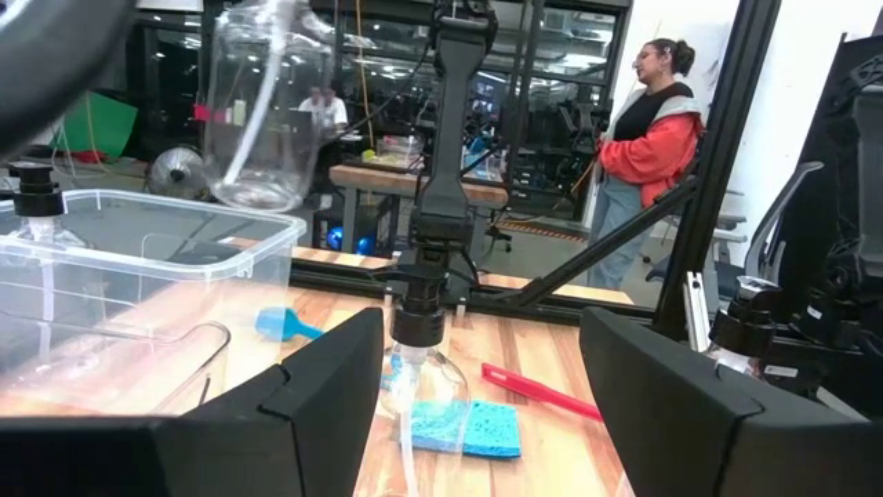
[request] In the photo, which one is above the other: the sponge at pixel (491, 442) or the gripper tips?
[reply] the gripper tips
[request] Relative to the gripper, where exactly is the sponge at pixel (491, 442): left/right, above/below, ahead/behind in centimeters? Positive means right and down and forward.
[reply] (2.9, 22.2, 20.0)
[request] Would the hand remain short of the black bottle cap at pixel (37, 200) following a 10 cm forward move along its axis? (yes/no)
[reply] yes
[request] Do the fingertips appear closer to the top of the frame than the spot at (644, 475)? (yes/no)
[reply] yes
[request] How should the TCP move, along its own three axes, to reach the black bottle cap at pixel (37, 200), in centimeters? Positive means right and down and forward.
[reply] (-32.1, 2.3, 23.2)
